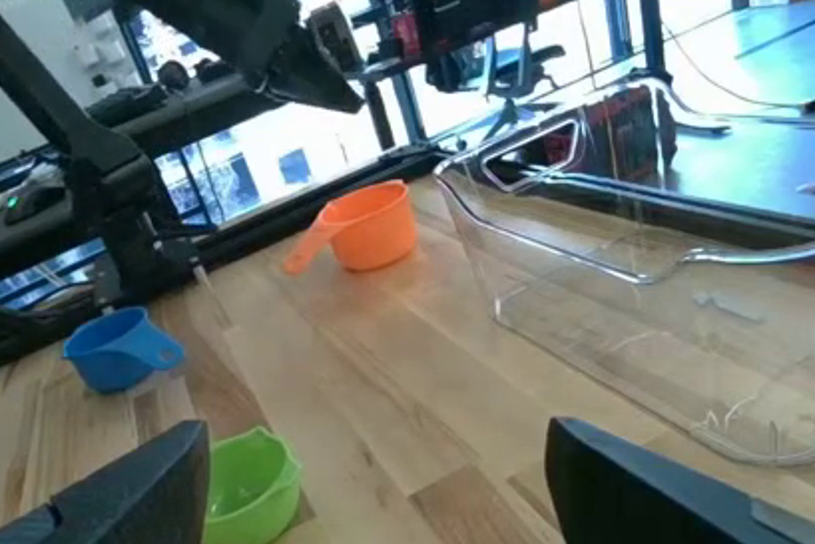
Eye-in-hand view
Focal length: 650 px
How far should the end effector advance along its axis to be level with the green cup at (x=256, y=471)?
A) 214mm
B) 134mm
A)
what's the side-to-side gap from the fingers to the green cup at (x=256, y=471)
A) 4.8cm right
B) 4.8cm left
B)
